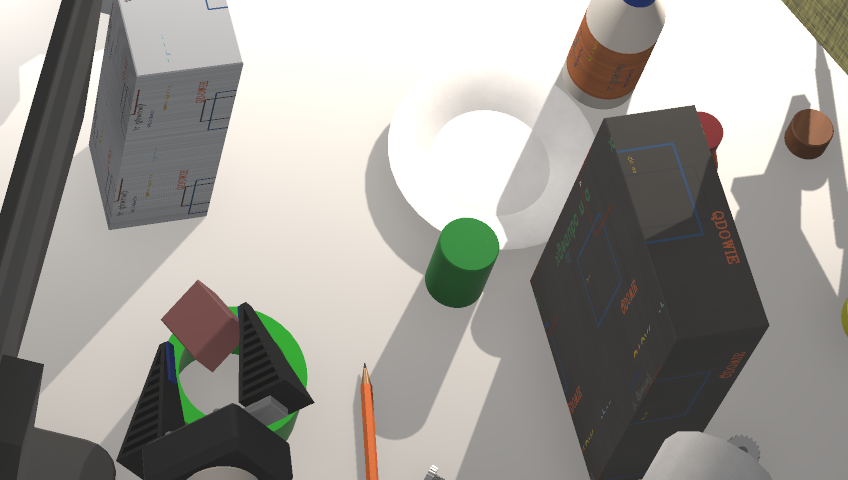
Euclidean distance the cylinder located at (461, 262) to the block located at (204, 325) - 0.37 metres
the block located at (204, 325) depth estimate - 1.80 metres
depth of the box located at (646, 291) - 1.98 metres
measured depth of the cylinder located at (461, 262) - 2.14 metres
estimated depth of the point at (598, 314) - 2.08 metres
depth to the point at (318, 318) - 2.17 metres
sensor-to-point at (510, 369) distance - 2.18 metres
Euclidean distance the point at (539, 98) to the box located at (646, 291) - 0.33 metres
